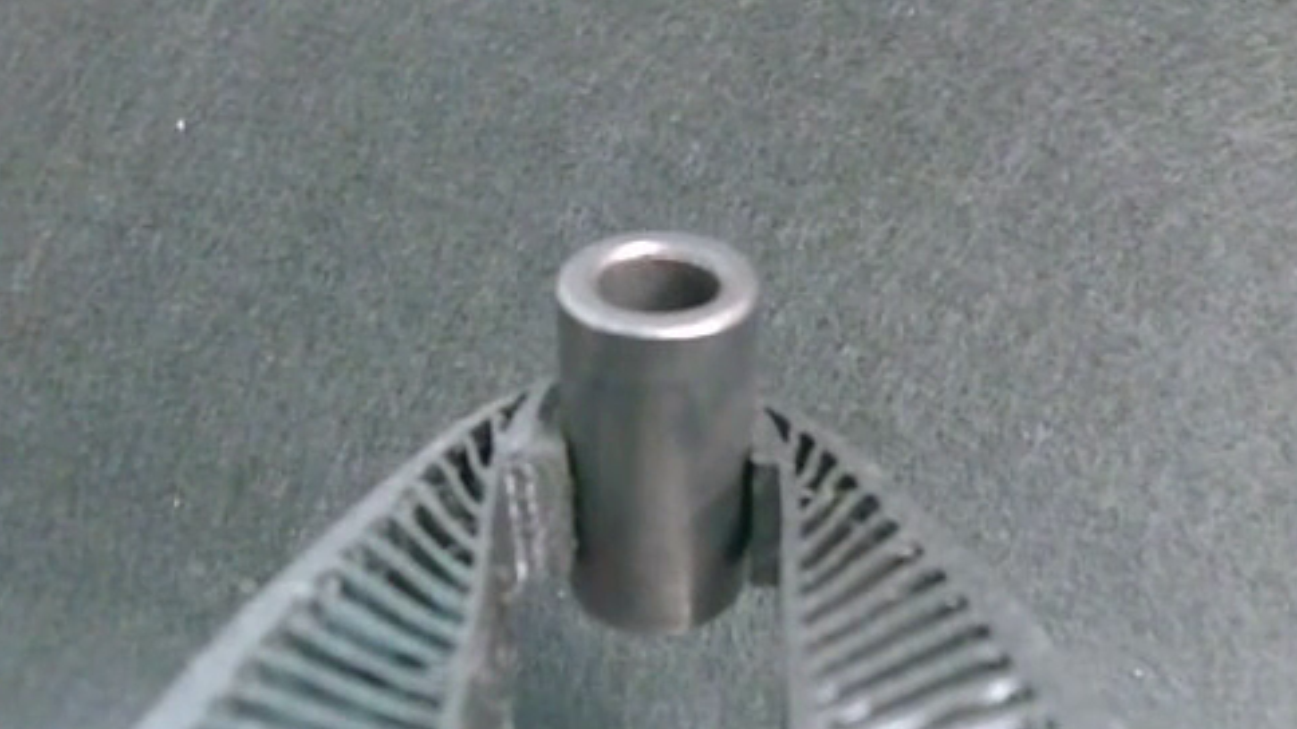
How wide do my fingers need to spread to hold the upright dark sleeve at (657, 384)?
Roughly 1.9 cm.

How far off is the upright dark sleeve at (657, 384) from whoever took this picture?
Roughly 11.2 cm.

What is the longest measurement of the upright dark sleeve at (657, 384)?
Roughly 4.2 cm.

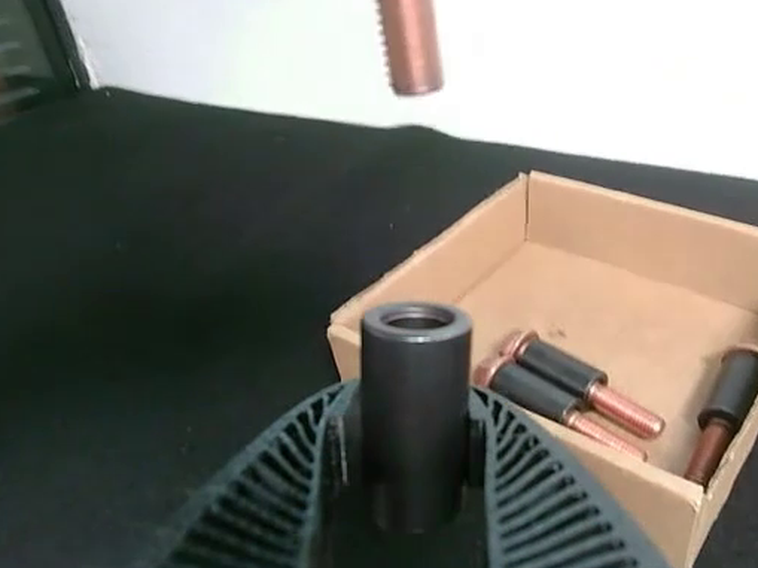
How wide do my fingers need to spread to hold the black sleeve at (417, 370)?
Roughly 1.9 cm.

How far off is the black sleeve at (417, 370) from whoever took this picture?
Roughly 11.5 cm.

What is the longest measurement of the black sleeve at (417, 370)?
Roughly 4.2 cm.

